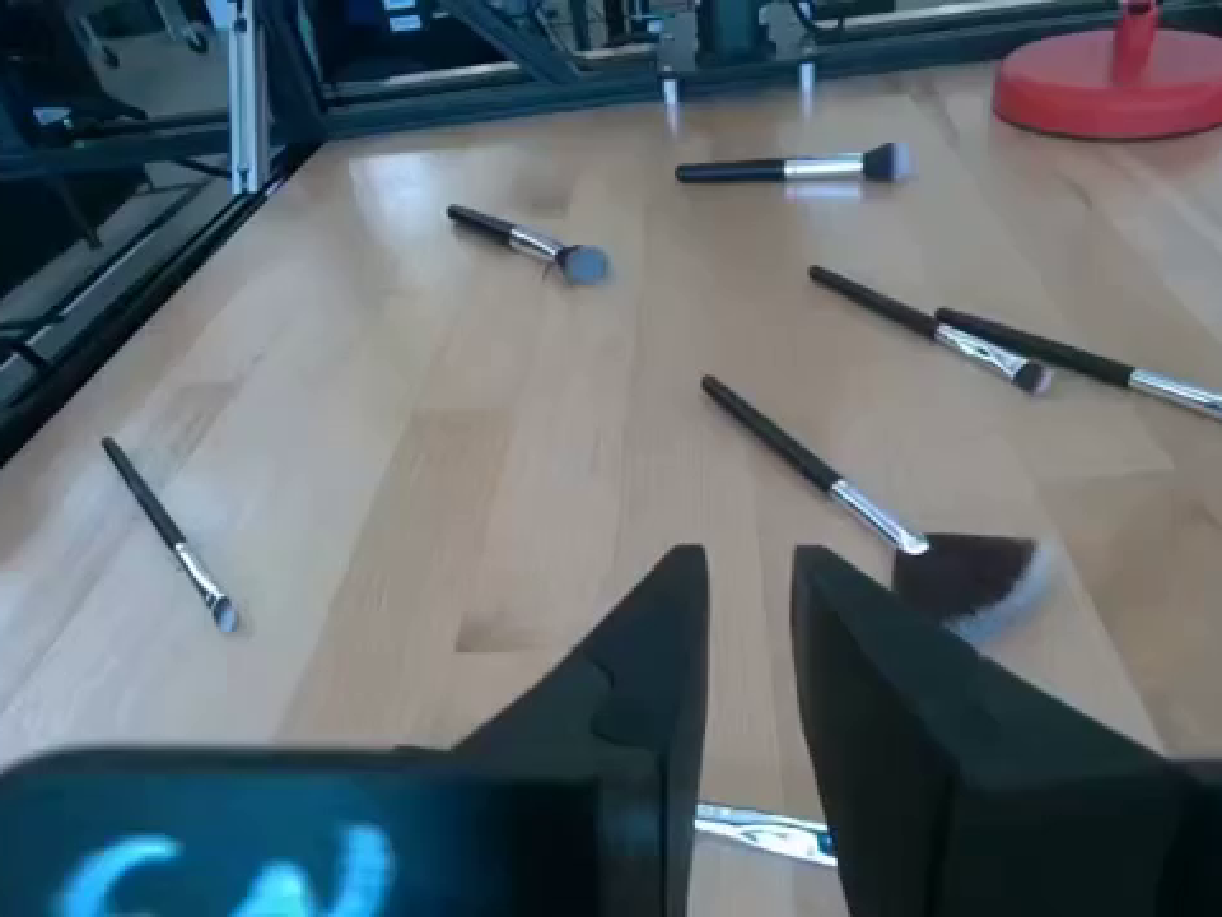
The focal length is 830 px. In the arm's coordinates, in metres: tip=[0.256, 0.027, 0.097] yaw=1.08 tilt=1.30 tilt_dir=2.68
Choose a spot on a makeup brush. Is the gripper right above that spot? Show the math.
Makeup brush: at (971, 576)
Spot straight below the gripper: below the image
Error right in the image ≈ 0.062 m
Error up in the image ≈ 0.088 m
Image right, in the arm's axes = (cos(yaw), sin(yaw)) = (cos(1.08), sin(1.08)) = (0.471, 0.882)
Image up, in the arm's axes = (-sin(yaw), cos(yaw)) = (-0.882, 0.471)
Move = error right · image right + error up · image up = 0.062 · (0.471, 0.882) + 0.088 · (-0.882, 0.471) = (-0.048, 0.096) m
Goal = tip + move = (0.256, 0.027) + (-0.048, 0.096) = (0.208, 0.123) m
Distance to move = √((-0.048)² + 0.096²) = 0.107 m
Lined up (within 0.02 m)? 0.107 ≥ 0.02, so no
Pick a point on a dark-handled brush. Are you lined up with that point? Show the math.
Dark-handled brush: at (882, 164)
Spot straight below the gripper: below the image
Error right in the image ≈ 0.097 m
Error up in the image ≈ 0.392 m
Image right, in the arm's axes = (cos(yaw), sin(yaw)) = (cos(1.08), sin(1.08)) = (0.471, 0.882)
Image up, in the arm's axes = (-sin(yaw), cos(yaw)) = (-0.882, 0.471)
Move = error right · image right + error up · image up = 0.097 · (0.471, 0.882) + 0.392 · (-0.882, 0.471) = (-0.300, 0.270) m
Goal = tip + move = (0.256, 0.027) + (-0.300, 0.270) = (-0.044, 0.297) m
Distance to move = √((-0.300)² + 0.270²) = 0.404 m
Lined up (within 0.02 m)? 0.404 ≥ 0.02, so no
